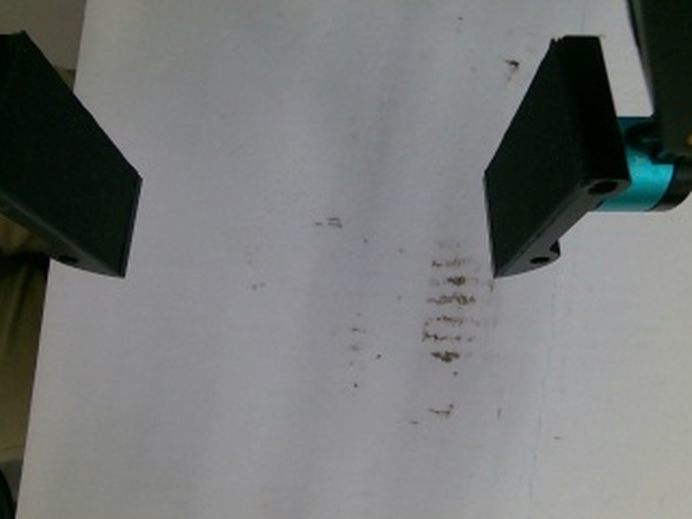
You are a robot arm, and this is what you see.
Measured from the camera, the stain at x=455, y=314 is 28.0 centimeters away.
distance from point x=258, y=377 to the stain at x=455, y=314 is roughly 12.2 centimeters
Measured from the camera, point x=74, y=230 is 8.9 centimeters away.
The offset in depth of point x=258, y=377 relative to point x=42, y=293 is -16.4 centimeters.
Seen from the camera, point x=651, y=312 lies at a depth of 28.3 centimeters.
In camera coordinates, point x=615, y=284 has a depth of 28.3 centimeters.
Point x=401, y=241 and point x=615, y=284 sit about 13.4 centimeters from each other.
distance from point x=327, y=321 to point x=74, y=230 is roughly 19.7 centimeters
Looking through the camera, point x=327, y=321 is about 27.7 centimeters away.
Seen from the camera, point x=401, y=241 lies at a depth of 27.9 centimeters.
